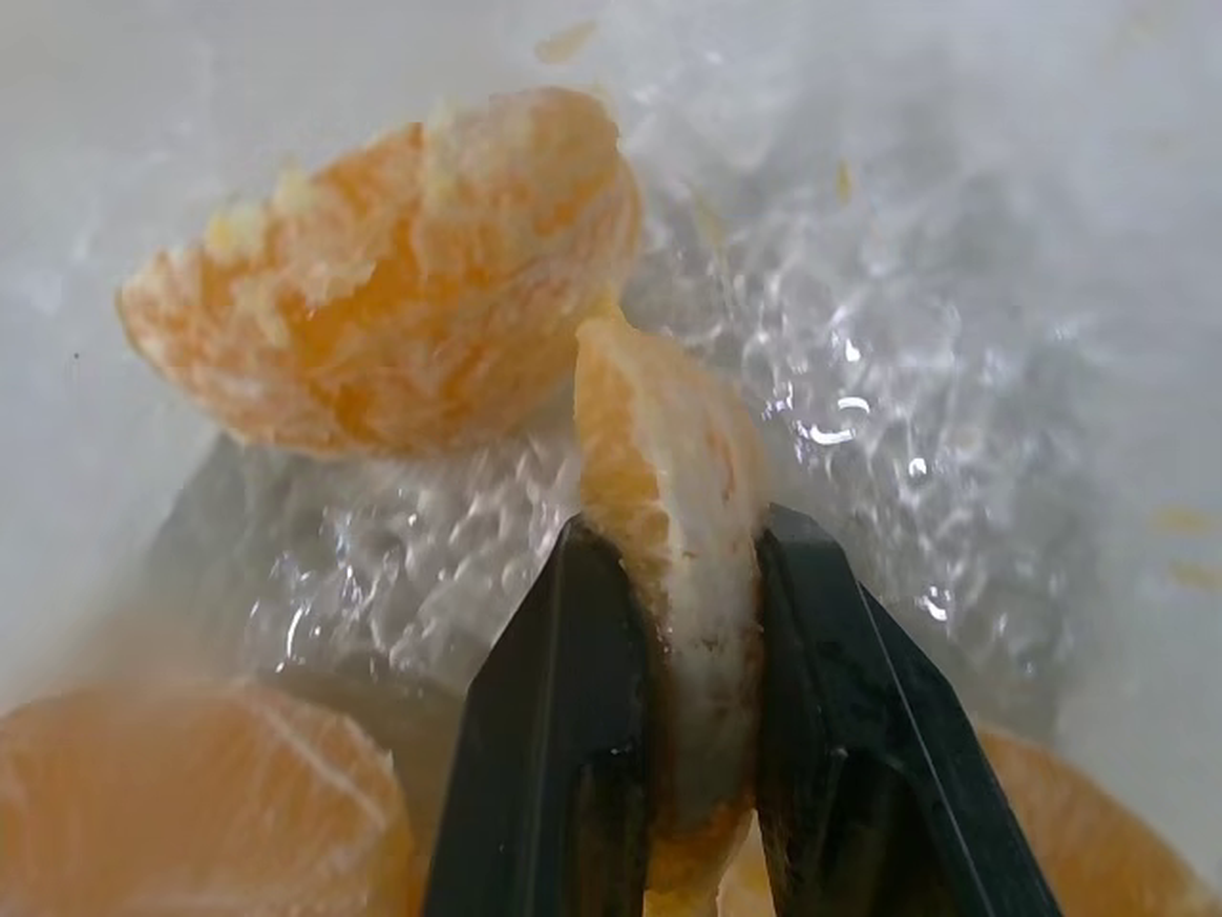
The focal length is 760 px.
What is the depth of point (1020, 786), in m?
0.081
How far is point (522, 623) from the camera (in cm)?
6.8
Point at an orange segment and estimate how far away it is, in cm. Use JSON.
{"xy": [392, 306], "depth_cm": 7.7}
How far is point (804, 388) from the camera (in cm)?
11.5
